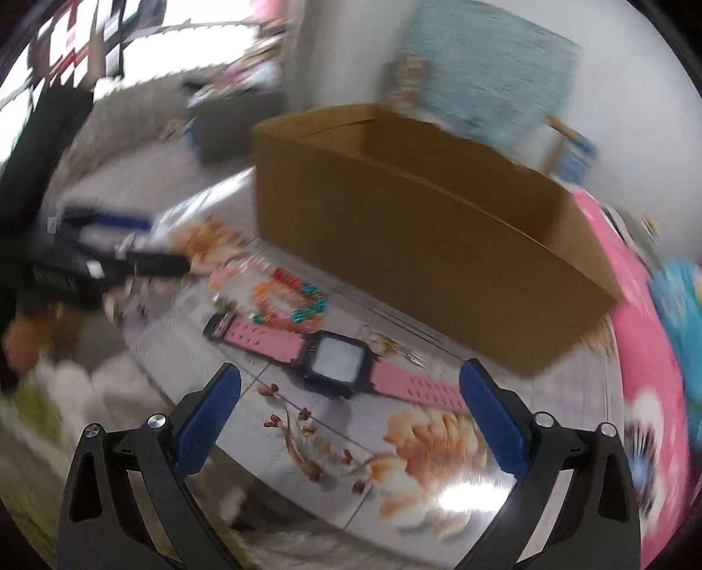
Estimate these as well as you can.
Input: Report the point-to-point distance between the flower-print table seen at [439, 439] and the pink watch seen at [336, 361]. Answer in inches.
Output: Best guess: 3.7 inches.
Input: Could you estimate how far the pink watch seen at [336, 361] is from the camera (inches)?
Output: 6.4 inches.
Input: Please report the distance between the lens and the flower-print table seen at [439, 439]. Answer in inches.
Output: Close to 6.4 inches.
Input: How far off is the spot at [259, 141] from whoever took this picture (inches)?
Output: Close to 7.0 inches.
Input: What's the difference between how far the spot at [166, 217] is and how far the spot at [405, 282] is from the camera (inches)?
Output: Around 2.7 inches, I think.
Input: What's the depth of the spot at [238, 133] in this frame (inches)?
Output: Close to 49.8 inches.
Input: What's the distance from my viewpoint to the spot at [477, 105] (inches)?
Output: 58.4 inches.
